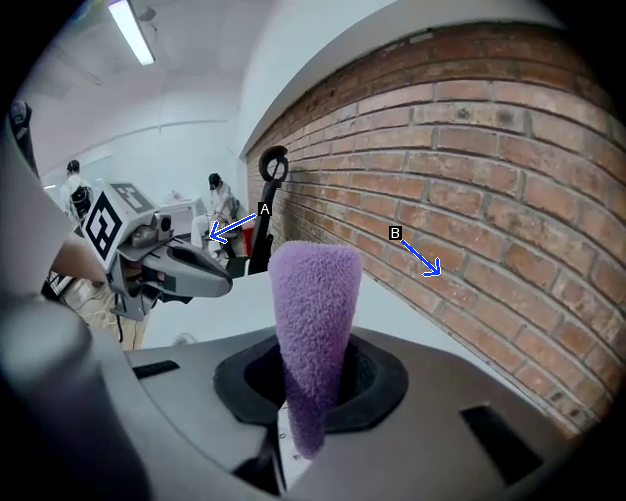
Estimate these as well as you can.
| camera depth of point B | 267 mm |
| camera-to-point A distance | 986 mm |
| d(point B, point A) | 1280 mm |
